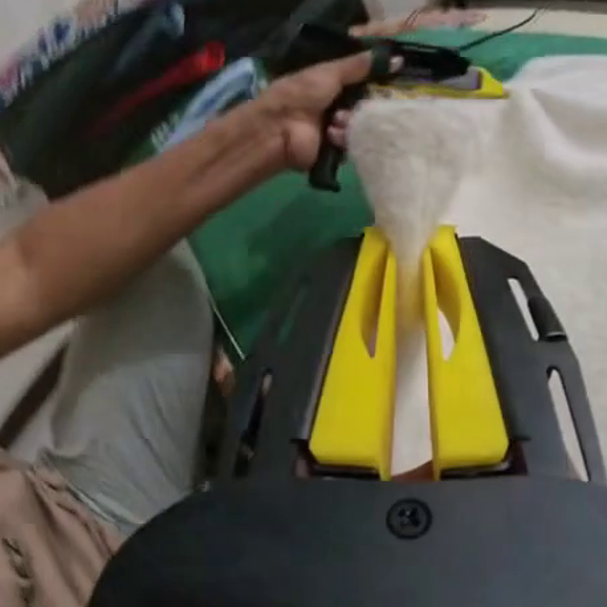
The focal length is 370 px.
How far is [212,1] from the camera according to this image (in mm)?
648

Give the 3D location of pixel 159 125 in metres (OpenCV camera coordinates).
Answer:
(-0.340, -0.370, 0.757)

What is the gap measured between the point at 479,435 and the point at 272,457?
38 millimetres

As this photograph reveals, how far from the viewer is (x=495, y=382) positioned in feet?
0.223

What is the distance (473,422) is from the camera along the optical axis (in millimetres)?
63

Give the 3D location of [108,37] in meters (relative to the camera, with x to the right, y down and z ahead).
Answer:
(-0.428, -0.478, 0.584)

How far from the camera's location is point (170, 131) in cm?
76.6

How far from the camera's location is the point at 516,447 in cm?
5.9

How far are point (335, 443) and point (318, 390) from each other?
0.012m

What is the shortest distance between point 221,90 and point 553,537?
86.1cm

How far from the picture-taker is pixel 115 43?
590 millimetres

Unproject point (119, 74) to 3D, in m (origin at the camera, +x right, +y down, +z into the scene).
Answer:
(-0.399, -0.419, 0.630)

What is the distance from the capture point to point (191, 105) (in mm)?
739

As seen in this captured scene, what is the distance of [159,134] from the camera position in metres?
0.766

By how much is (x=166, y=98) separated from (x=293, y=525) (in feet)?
2.855

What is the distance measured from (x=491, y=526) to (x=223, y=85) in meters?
0.856

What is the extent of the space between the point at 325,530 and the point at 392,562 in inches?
0.42

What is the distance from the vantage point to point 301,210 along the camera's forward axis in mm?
552
